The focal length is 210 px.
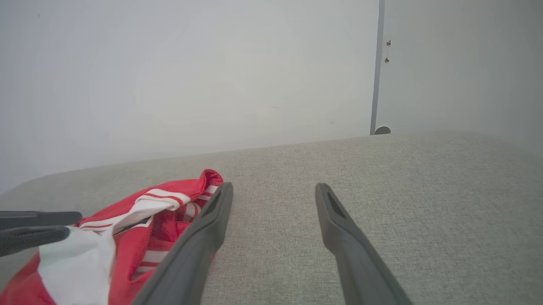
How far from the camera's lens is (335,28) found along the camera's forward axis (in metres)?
0.444

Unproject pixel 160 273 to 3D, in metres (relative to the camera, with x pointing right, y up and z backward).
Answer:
(-0.033, -0.031, -0.060)

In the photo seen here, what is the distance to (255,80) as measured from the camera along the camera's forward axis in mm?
514

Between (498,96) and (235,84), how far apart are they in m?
0.698

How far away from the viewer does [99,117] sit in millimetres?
606

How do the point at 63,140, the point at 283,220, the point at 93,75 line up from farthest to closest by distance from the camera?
the point at 63,140 > the point at 93,75 > the point at 283,220

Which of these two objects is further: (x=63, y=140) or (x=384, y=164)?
(x=63, y=140)

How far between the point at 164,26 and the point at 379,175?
549 millimetres

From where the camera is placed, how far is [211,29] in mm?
465

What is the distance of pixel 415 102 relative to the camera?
56.5 centimetres

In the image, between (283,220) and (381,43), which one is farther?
(381,43)

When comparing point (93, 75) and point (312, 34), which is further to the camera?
point (93, 75)

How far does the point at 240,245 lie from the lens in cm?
19.8

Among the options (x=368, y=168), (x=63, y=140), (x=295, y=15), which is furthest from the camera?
(x=63, y=140)

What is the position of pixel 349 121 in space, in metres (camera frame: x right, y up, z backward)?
(0.203, 0.125, -0.547)

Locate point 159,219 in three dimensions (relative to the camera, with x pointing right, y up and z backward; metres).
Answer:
(-0.095, -0.043, -0.176)

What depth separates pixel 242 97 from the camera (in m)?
0.538

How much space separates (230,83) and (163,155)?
1.051 ft

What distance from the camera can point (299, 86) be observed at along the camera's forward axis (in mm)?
512

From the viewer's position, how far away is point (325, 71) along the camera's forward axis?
0.489m

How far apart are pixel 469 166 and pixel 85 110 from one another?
0.881m

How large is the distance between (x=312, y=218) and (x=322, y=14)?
44.0 centimetres

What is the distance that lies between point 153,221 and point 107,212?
106 mm
